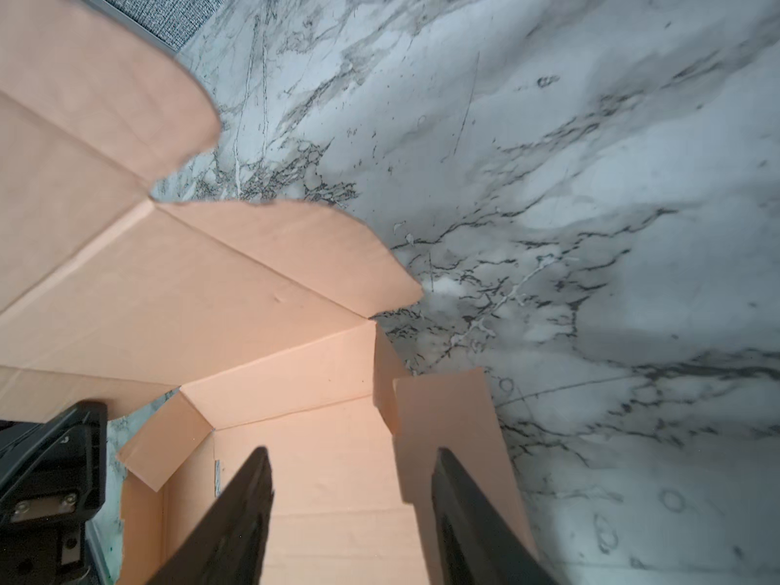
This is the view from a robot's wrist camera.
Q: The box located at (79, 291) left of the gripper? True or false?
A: true
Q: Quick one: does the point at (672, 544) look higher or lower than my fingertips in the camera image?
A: lower
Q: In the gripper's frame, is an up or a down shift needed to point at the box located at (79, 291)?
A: up
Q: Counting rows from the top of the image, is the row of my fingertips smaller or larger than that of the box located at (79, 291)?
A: larger
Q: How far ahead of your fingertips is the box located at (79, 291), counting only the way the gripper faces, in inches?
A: 1.0 in
